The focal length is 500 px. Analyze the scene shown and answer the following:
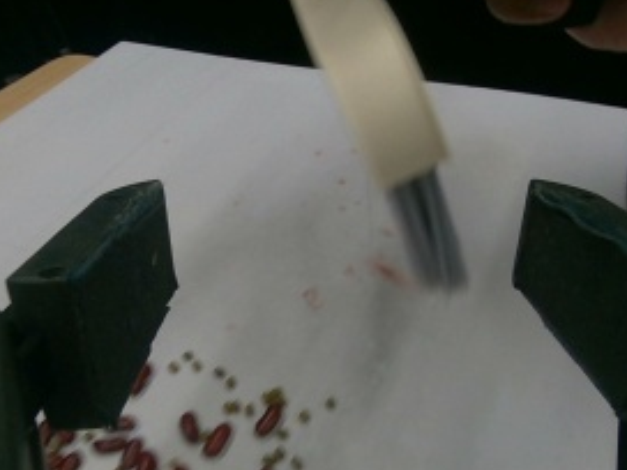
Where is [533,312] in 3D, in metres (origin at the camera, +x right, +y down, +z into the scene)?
(0.113, 0.040, 0.254)

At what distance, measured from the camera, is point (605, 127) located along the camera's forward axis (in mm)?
373

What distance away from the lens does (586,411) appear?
214 millimetres

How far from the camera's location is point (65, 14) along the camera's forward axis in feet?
4.736

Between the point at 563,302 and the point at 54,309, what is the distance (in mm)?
88

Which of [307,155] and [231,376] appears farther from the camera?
[307,155]

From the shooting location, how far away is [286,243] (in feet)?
1.007

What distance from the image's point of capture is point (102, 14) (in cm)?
131.7

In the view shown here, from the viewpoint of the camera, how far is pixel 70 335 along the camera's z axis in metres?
0.073

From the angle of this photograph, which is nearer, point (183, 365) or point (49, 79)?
point (183, 365)

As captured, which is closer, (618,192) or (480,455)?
(480,455)

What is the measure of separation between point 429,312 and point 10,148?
364 millimetres

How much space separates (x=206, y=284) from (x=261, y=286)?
0.032 meters

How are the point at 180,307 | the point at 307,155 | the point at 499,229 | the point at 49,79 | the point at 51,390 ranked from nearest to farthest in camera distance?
the point at 51,390 < the point at 180,307 < the point at 499,229 < the point at 307,155 < the point at 49,79

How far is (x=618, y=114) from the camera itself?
0.386 metres

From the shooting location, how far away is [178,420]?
0.741 ft

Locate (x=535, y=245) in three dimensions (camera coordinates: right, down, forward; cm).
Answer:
(4.5, 0.2, 10.1)

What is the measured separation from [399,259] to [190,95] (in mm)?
273

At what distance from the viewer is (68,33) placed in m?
1.498

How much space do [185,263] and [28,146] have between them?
0.214 m

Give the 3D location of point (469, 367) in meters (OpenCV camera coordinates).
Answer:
(0.074, 0.063, 0.234)

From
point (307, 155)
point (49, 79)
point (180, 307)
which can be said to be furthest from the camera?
point (49, 79)

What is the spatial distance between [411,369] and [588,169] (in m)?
0.205
